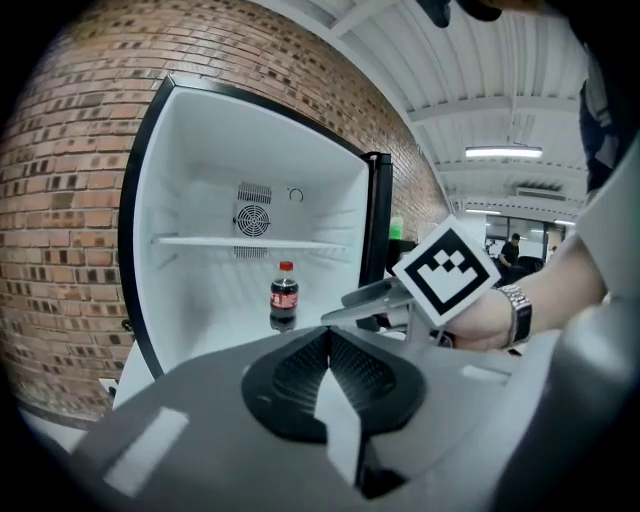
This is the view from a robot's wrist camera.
> How far apart, point to point, are the spot at <405, 206> and the spot at <328, 176>? I need it in centimeters. No need to be exact.
138
> Let me know the depth of the spot at <373, 314>. I need it in centimeters. No need to be exact.
15
> How far is the spot at <328, 176> from where the picture was taken? I need it in centimeters. No need to be exact.
37
> Of the spot at <192, 304> and the spot at <338, 391>, which one is farther from the camera?
spot at <192, 304>
> Say the depth of the spot at <405, 206>. I need it in centimeters. No need to be exact.
142
> I need the actual distance from the spot at <338, 391> to the spot at <192, 304>, not the on-screen one. I need it in centimeters. No need to be exact.
38
